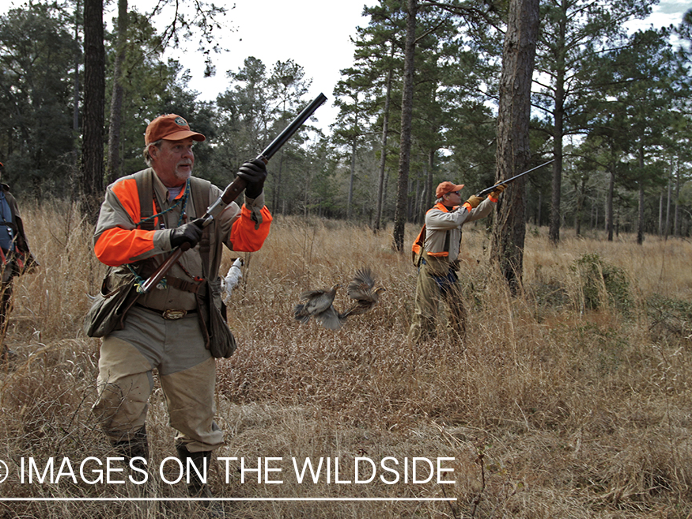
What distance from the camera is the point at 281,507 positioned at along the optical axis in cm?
222

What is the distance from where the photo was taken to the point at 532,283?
741cm

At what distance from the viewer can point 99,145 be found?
7.92 m

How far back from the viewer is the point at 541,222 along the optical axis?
4829cm

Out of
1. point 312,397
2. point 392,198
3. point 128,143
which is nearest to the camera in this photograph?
point 312,397

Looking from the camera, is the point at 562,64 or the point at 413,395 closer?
the point at 413,395

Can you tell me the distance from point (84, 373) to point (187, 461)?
4.27ft

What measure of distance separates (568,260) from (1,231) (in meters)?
9.26

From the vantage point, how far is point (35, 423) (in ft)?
9.00

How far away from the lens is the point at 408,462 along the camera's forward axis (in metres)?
2.82

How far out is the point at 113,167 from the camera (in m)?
11.6

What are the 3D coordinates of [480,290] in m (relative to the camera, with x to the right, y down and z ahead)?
(1.55, 0.36, 5.54)

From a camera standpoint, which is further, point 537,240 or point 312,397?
point 537,240

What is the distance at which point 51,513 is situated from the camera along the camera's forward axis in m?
2.13

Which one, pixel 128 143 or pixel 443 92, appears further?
pixel 128 143

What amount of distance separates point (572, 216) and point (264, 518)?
57492mm

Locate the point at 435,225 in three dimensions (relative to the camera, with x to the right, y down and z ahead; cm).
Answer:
(96, -36, 514)

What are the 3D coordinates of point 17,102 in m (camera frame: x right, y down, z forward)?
(-19.49, -9.36, 29.71)

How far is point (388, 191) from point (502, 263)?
51.2 m

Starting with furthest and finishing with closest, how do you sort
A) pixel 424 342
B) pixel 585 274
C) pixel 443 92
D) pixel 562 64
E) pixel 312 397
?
pixel 443 92 → pixel 562 64 → pixel 585 274 → pixel 424 342 → pixel 312 397

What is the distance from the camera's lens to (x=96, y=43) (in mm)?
7674

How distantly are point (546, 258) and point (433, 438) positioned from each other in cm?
897

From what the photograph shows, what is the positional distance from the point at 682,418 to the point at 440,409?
5.45 ft
